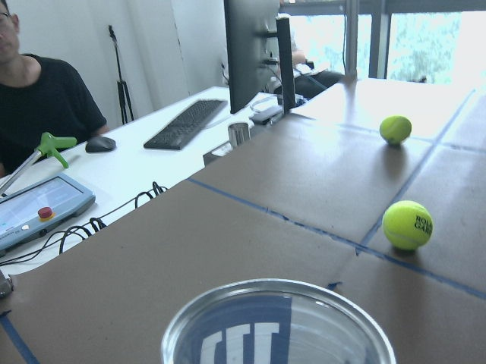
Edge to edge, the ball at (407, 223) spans 0.07 m.
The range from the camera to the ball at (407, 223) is 0.49 m.
